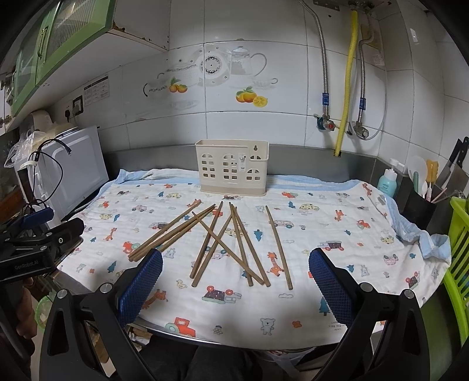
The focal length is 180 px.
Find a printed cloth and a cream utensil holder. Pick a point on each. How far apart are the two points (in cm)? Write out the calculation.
Printed cloth: at (322, 229), depth: about 37.2 cm
Cream utensil holder: at (232, 167), depth: about 47.2 cm
Gap in the image plane: about 25.7 cm
Depth gap = 47.2 - 37.2 = 10.0 cm
Straight-line distance = sqrt(gap in the image plane^2 + depth gap^2) = sqrt(25.7^2 + 10.0^2) = 27.6 cm
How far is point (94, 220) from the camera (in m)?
0.40
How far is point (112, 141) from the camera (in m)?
0.62
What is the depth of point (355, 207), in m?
0.43
